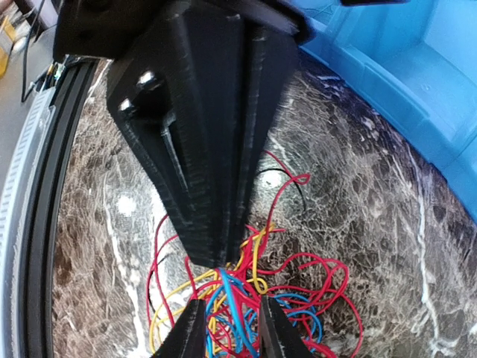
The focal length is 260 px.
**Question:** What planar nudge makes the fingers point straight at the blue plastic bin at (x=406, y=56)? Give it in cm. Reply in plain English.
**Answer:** The alignment correction needed for the blue plastic bin in the tool frame is 24 cm right and 12 cm up.

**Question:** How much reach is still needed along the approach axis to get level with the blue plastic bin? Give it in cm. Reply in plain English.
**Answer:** The along-axis distance from the fingertips to the blue plastic bin works out to 25 cm.

